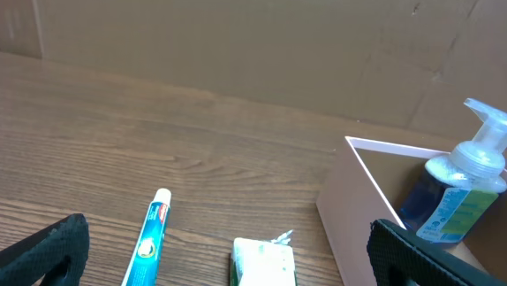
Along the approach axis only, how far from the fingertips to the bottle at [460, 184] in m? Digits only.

0.163

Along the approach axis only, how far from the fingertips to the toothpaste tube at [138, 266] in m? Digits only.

0.093

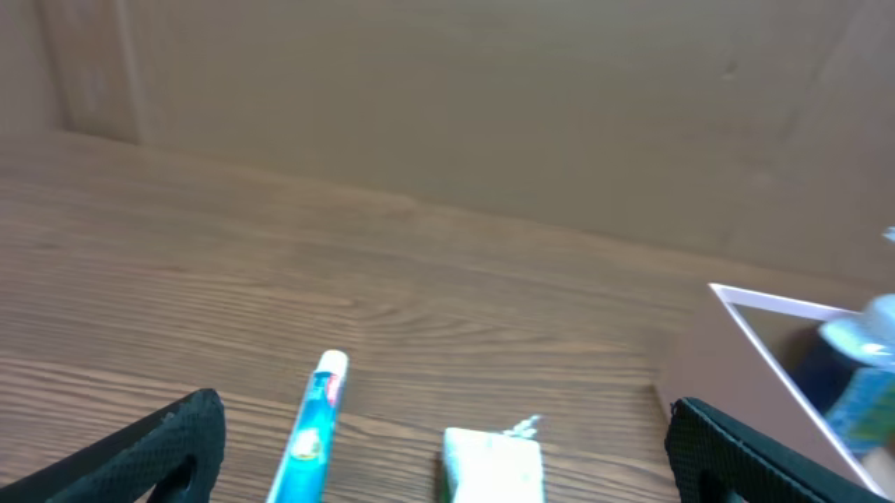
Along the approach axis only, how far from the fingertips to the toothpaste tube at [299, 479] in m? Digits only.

0.089

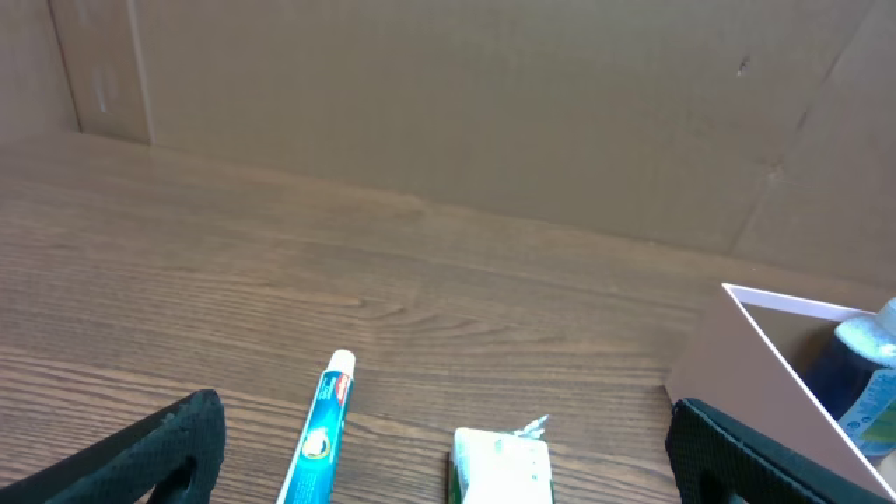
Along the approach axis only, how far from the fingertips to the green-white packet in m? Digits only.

0.097

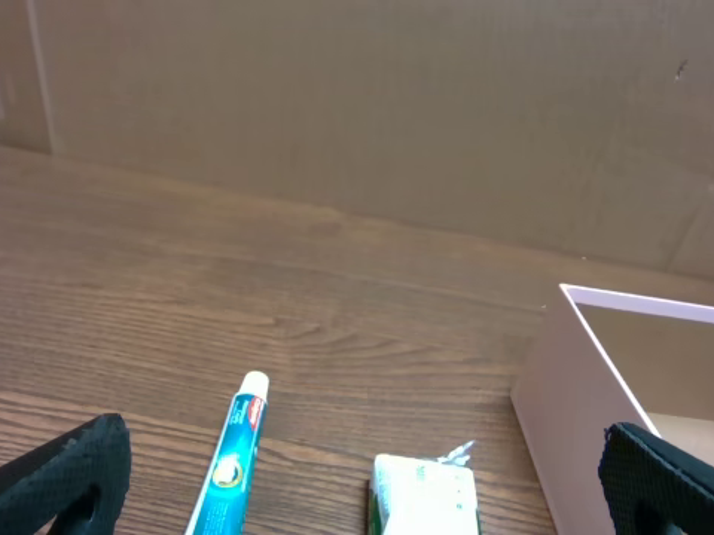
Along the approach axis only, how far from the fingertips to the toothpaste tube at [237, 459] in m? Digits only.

0.117

